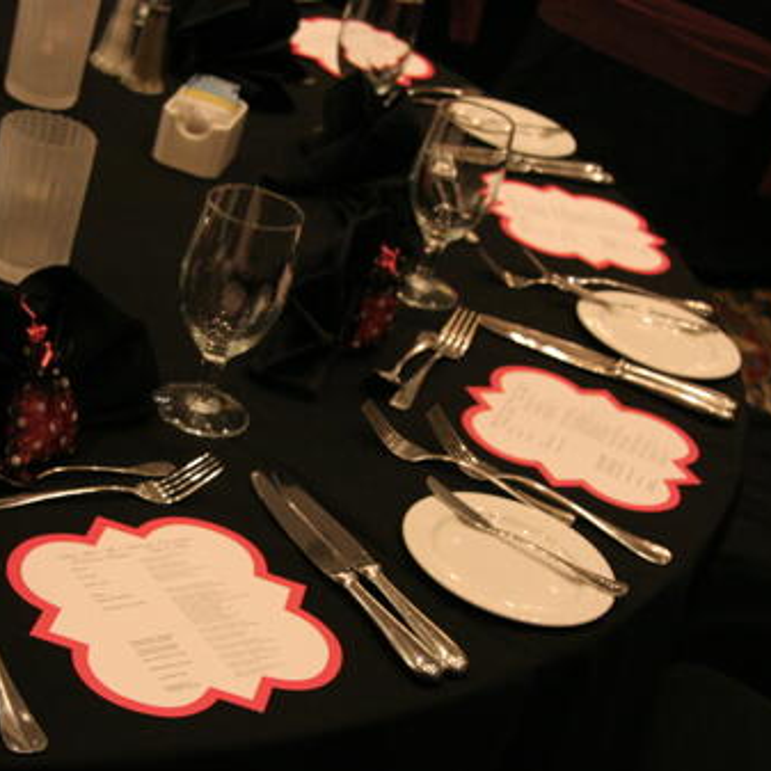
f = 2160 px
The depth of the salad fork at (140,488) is 1.41 meters.
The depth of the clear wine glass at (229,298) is 1.48 meters.
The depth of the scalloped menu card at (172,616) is 1.31 meters.
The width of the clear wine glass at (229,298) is 0.07 meters.
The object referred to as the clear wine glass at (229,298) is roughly 0.17 meters long.
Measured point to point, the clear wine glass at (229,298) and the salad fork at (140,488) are 0.16 meters apart.
